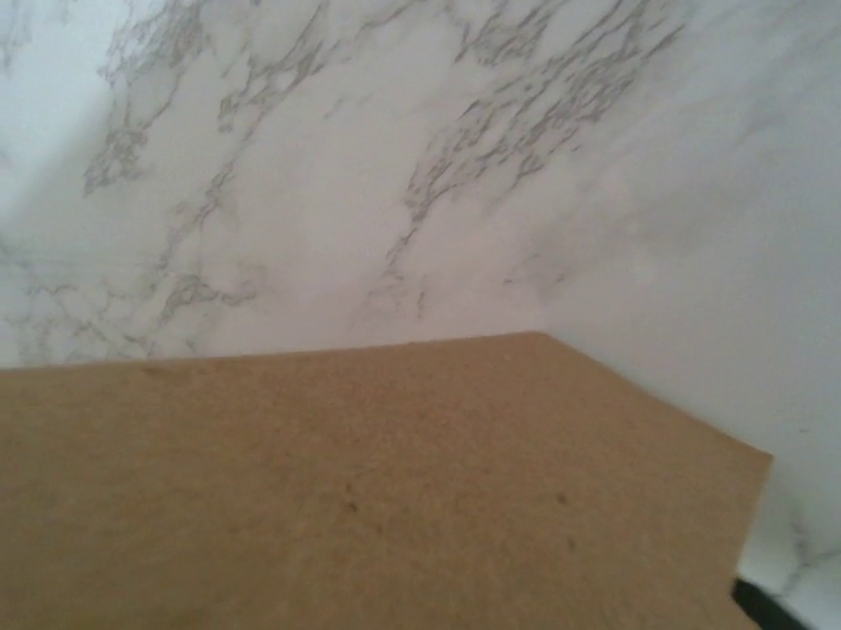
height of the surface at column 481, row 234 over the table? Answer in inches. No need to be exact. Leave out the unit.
0

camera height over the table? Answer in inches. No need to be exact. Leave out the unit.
4

